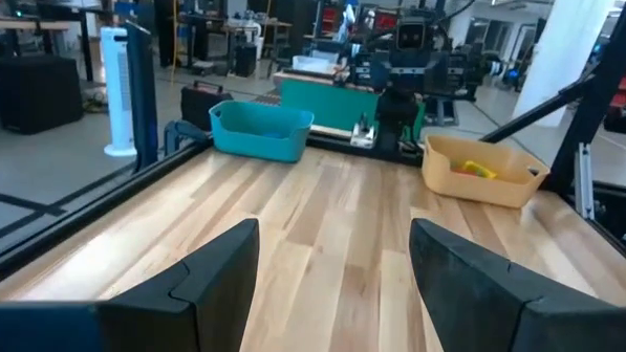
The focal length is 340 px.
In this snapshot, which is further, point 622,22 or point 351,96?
point 351,96

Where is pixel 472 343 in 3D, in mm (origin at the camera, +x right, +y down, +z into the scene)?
(35, 37, 75)

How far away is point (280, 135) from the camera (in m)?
0.798

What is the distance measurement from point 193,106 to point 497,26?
343.2cm

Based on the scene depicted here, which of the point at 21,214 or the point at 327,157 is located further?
the point at 21,214

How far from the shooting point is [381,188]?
633 mm

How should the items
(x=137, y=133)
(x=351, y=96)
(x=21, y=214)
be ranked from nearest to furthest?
(x=351, y=96) → (x=21, y=214) → (x=137, y=133)

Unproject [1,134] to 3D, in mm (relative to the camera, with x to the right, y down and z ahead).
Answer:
(-2560, -340, 2719)

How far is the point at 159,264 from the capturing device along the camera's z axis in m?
0.374

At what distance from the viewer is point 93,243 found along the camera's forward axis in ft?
1.283

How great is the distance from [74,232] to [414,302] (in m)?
0.406

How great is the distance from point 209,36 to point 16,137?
259.3cm

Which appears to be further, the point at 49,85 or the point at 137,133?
the point at 49,85

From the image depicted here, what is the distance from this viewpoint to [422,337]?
328 millimetres

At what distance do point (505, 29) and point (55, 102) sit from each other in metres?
4.590

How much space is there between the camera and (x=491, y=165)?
27.94 inches

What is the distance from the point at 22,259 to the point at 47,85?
3250 millimetres

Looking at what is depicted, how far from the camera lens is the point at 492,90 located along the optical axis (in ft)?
12.998

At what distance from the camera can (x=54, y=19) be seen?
3197 millimetres

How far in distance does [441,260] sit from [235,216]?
0.426 m

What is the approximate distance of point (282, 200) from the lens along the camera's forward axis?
1.789 ft

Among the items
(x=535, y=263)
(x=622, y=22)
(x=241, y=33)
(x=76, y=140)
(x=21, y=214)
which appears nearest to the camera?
(x=535, y=263)

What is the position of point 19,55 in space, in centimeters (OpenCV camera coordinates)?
(-271.2, -111.9, 306.1)
